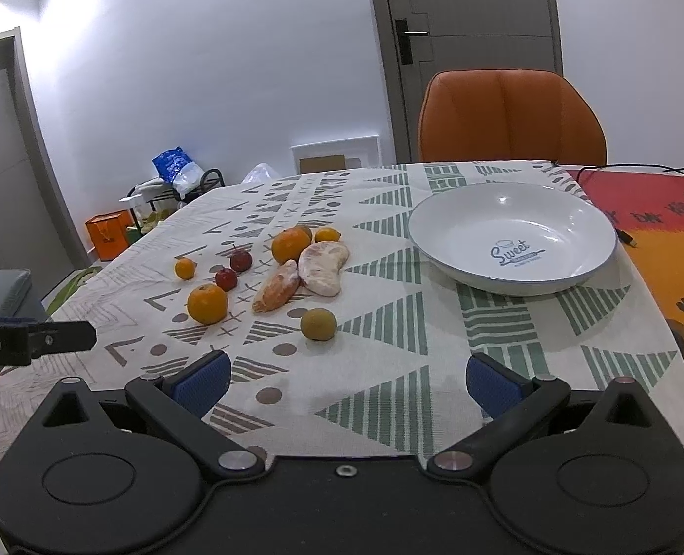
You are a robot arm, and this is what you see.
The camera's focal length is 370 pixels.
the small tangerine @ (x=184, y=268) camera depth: 41.3cm.
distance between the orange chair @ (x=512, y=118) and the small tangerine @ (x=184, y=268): 81.0cm.
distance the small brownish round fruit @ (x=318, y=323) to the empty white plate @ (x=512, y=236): 22.9cm.
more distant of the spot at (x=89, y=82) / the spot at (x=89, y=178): The spot at (x=89, y=178).
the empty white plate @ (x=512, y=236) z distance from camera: 36.4cm.
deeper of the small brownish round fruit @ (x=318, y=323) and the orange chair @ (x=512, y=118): The orange chair.
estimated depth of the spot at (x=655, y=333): 20.8cm.
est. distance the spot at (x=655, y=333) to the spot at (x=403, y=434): 21.4cm.
